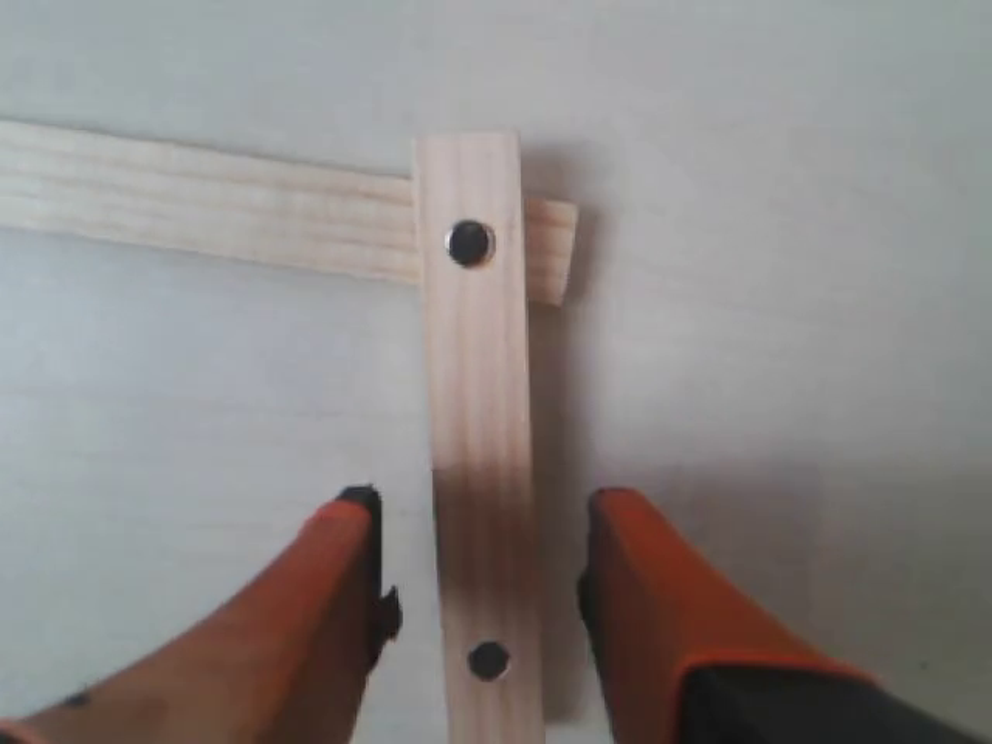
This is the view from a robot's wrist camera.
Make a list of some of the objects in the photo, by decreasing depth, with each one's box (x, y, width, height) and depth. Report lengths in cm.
- wooden strip: [0, 121, 577, 183], 12.8 cm
- wooden strip: [414, 133, 130, 611], 11.9 cm

